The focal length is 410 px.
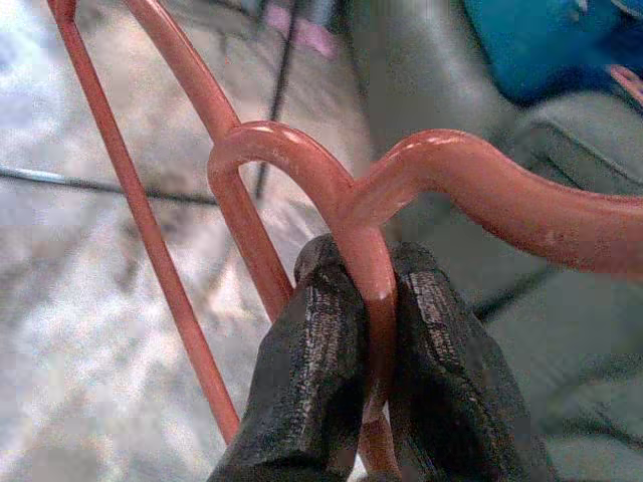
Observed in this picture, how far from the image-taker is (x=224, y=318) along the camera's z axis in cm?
76.7

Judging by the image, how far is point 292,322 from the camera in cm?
6.5

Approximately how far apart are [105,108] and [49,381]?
2.067ft

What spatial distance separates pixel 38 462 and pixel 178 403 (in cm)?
19.5

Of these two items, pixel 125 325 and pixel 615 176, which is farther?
pixel 125 325

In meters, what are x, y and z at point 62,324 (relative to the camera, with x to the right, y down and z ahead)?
(-0.431, 0.147, 0.676)

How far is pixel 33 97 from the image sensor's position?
880mm

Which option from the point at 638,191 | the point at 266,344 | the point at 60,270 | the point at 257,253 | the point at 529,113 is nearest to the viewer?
the point at 266,344

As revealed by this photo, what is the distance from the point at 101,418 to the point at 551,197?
2.434ft

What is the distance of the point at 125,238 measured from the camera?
78.2cm

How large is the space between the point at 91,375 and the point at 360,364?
0.73 m

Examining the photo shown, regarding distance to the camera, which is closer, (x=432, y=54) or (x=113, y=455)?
(x=113, y=455)

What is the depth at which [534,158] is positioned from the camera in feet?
1.99

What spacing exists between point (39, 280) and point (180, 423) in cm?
34.4

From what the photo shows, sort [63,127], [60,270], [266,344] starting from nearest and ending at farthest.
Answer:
1. [266,344]
2. [60,270]
3. [63,127]

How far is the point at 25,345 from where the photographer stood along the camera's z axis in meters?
0.65

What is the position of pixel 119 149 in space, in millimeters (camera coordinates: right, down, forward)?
(-86, -37, 173)

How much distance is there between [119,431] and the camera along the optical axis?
24.74 inches

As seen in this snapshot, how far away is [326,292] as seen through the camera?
0.07m

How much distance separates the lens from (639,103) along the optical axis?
52.0cm

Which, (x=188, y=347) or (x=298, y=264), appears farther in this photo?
(x=188, y=347)

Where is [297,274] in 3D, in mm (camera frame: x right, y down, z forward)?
(-5, 8, 83)
